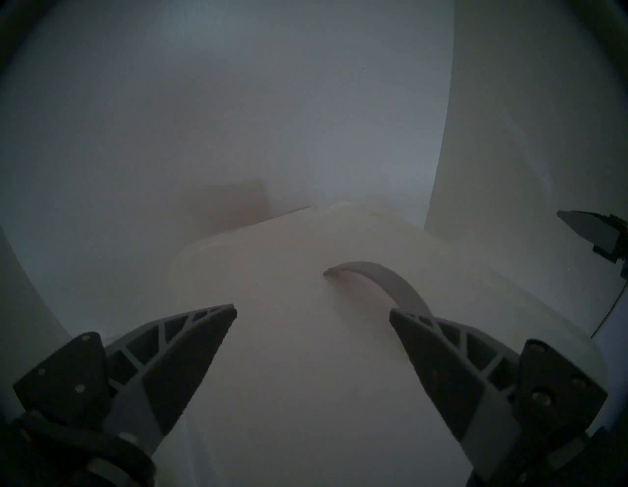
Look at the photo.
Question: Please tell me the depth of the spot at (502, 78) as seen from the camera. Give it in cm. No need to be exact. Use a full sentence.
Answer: Looking through the camera, the spot at (502, 78) is about 40 cm away.

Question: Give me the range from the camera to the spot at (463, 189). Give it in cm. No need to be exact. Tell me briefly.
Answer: The spot at (463, 189) is at a depth of 59 cm.

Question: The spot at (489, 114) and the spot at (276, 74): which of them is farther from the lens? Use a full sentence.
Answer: Of the spot at (489, 114) and the spot at (276, 74), the one sitting further away is the spot at (489, 114).

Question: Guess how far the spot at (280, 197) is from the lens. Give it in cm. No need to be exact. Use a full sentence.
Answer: In this image, the depth of the spot at (280, 197) is roughly 48 cm.

